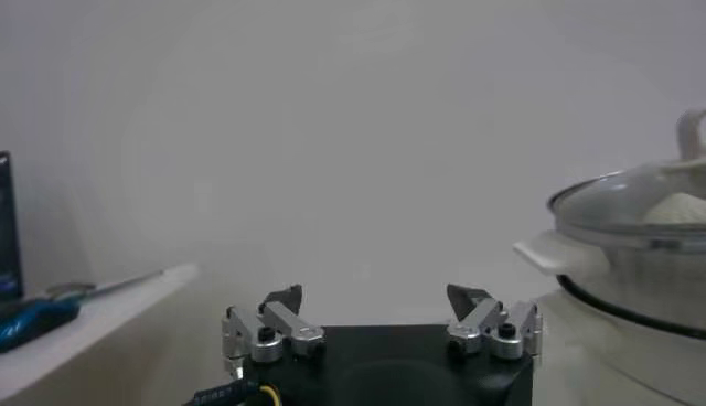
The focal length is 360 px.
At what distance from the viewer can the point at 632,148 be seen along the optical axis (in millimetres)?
578

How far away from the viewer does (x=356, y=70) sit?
1.968 ft

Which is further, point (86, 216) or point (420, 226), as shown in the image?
point (86, 216)

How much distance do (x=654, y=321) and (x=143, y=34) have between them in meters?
0.776

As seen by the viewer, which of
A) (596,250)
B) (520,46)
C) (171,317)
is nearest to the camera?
(596,250)

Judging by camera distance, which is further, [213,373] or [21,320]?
[213,373]

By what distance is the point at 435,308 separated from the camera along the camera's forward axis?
633 millimetres

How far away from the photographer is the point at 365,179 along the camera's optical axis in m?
0.619

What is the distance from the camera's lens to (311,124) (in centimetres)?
61.6

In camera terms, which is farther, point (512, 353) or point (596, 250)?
point (596, 250)

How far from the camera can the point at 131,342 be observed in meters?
0.684

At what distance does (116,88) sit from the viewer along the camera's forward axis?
63.2cm

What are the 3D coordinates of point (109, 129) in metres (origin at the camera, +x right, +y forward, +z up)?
(-0.441, 0.641, 0.137)

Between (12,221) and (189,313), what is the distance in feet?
1.035

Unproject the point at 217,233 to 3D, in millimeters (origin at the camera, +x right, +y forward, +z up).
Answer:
(-248, 647, -48)

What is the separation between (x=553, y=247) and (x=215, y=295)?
22.42 inches

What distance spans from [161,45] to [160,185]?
9.51 inches

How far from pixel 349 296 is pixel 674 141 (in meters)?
0.586

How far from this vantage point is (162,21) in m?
0.613

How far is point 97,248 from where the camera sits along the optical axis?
0.666 metres

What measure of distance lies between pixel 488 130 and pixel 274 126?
35.9 cm

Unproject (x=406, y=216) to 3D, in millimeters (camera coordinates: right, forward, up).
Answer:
(85, 621, -18)

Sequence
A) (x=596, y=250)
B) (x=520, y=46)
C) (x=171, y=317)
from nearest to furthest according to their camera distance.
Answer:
(x=596, y=250) → (x=520, y=46) → (x=171, y=317)
